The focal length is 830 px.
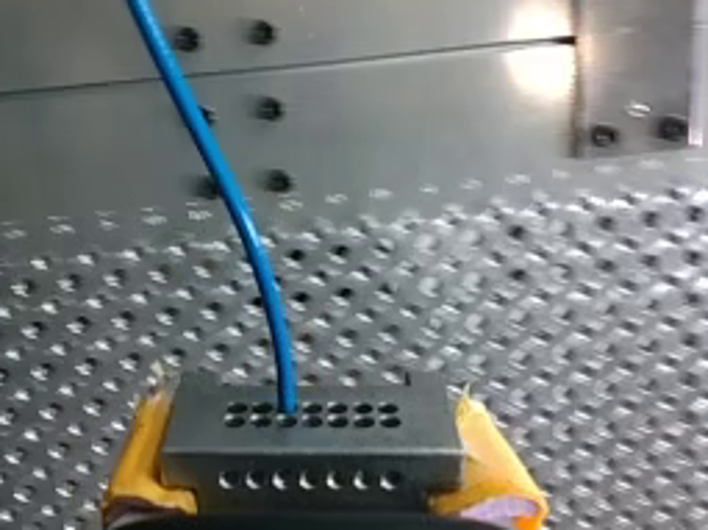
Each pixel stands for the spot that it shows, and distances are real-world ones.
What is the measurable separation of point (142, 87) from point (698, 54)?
23.3 cm

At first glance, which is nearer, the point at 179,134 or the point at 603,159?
the point at 179,134

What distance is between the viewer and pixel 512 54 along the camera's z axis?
36.2cm

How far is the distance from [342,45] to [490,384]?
169 mm

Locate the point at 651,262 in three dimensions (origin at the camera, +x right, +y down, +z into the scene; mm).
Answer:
(136, -1, 395)

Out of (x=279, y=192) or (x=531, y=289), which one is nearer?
(x=279, y=192)

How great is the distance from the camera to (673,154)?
1.249ft

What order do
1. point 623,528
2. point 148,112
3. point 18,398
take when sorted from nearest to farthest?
1. point 148,112
2. point 18,398
3. point 623,528

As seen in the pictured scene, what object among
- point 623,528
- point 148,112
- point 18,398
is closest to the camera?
point 148,112

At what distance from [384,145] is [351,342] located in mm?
91

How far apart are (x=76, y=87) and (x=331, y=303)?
143 millimetres

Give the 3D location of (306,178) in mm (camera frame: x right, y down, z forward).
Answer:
(-21, -37, 364)

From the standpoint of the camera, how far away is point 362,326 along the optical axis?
38.4cm

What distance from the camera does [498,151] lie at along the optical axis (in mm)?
372

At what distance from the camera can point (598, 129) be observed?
37.0 centimetres

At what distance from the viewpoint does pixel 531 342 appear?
396 millimetres

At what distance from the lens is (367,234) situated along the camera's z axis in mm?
373

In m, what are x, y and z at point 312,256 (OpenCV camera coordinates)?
(-0.019, -0.004, 0.373)

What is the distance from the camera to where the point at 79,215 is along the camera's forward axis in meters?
0.356

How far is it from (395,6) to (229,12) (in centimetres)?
6.8

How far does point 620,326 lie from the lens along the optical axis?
400 mm

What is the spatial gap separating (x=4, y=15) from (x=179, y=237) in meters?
0.112

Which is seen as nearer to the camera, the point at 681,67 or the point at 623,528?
the point at 681,67
